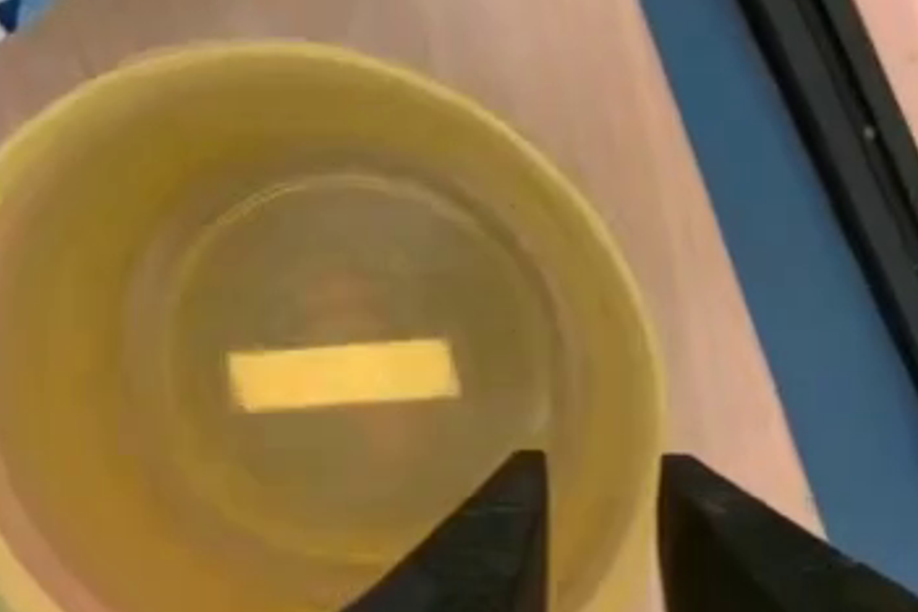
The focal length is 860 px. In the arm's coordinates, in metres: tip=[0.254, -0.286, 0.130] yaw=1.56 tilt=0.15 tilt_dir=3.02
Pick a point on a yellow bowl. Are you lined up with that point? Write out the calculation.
Yellow bowl: pixel (281, 296)
Going straight down, the gripper lands at: (572, 390)
Error right in the image ≈ -0.053 m
Error up in the image ≈ 0.017 m
Image right, in the arm's axes = (cos(yaw), sin(yaw)) = (cos(1.56), sin(1.56)) = (0.011, 1.000)
Image up, in the arm's axes = (-sin(yaw), cos(yaw)) = (-1.000, 0.011)
Move = error right × image right + error up × image up = -0.053 × (0.011, 1.000) + 0.017 × (-1.000, 0.011) = (-0.018, -0.053) m
Goal = tip + move = (0.254, -0.286) + (-0.018, -0.053) = (0.236, -0.339) m
Distance to move = √((-0.018)² + (-0.053)²) = 0.056 m
Lined up (within 0.02 m)? 0.056 ≥ 0.02, so no
